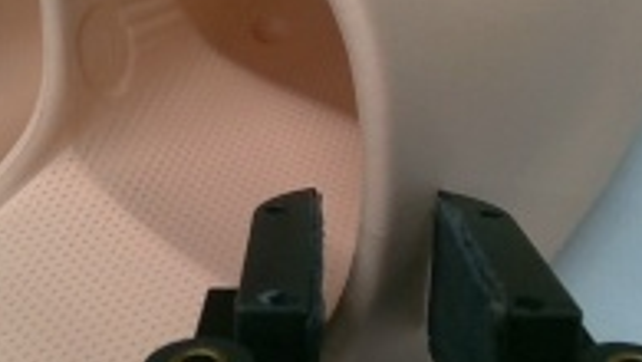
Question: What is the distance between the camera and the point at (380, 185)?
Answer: I'd estimate 88 millimeters.

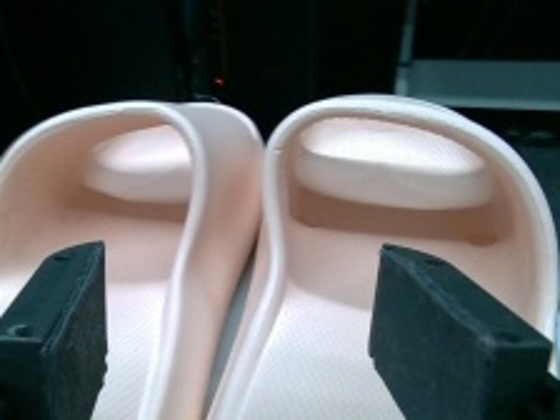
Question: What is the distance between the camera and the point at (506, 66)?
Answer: I'd estimate 1946 millimeters.

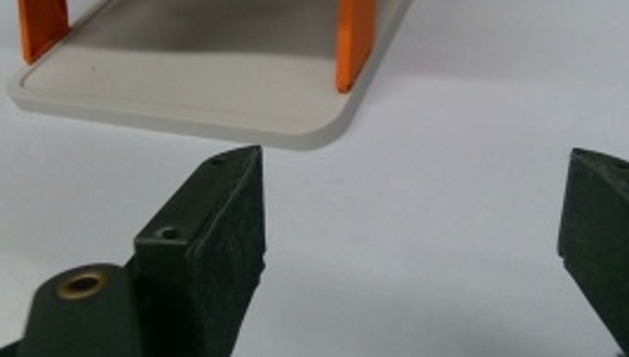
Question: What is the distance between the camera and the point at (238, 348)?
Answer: I'd estimate 200 millimeters.

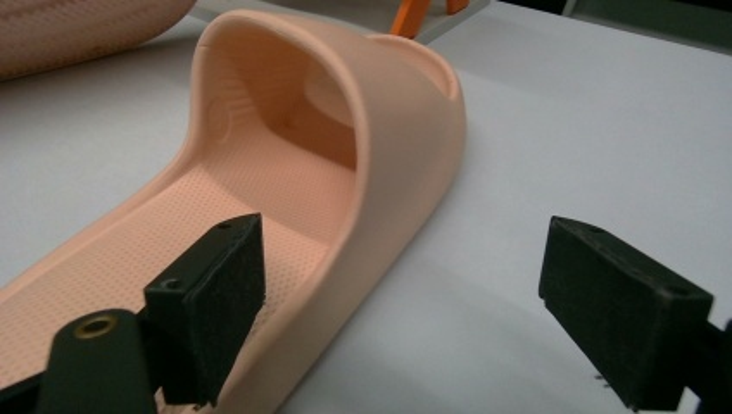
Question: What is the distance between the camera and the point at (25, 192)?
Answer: I'd estimate 182 millimeters.

